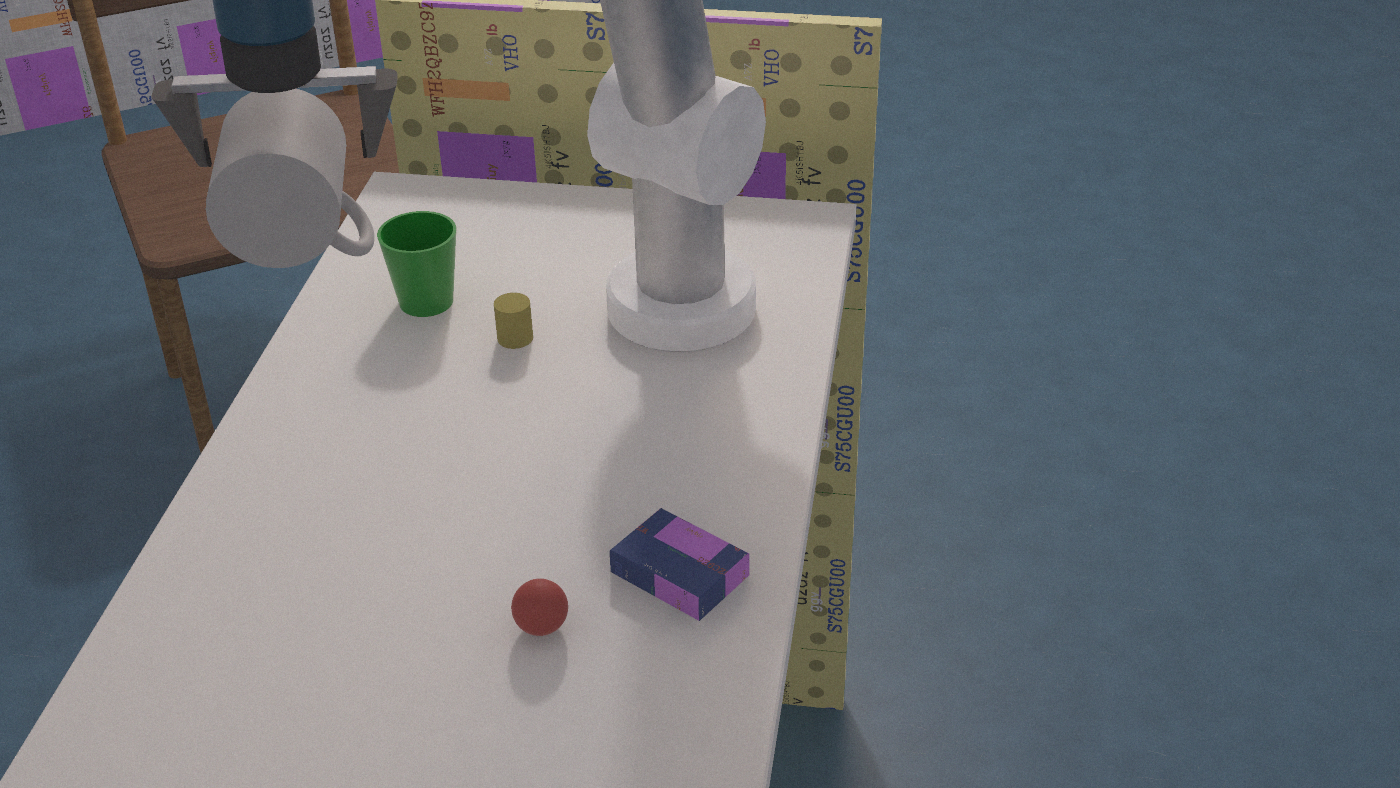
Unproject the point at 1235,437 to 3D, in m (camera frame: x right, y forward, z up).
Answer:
(0.879, 2.754, -0.071)

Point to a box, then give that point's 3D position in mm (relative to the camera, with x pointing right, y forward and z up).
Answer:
[680, 563], at (-14, 1244, -126)

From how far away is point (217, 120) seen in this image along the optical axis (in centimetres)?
270.5

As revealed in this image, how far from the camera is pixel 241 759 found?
1.13 m

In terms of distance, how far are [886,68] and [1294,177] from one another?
36.89 inches

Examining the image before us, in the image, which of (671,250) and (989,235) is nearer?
(671,250)

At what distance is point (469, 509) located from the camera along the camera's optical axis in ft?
4.37

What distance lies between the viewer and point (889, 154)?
3.52 meters

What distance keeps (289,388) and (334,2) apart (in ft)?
4.51

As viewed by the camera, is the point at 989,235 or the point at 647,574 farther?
the point at 989,235

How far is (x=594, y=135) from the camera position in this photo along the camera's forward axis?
1.42 meters

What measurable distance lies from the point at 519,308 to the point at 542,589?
0.36 meters

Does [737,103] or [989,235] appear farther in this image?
[989,235]

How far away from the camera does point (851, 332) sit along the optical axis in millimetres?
1915

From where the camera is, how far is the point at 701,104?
1.37 metres

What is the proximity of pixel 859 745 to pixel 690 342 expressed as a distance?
37.27 inches

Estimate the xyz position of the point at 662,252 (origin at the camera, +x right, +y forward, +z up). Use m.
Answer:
(-0.033, 1.466, 0.124)

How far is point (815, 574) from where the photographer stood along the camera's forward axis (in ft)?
7.06

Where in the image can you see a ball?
(539, 607)
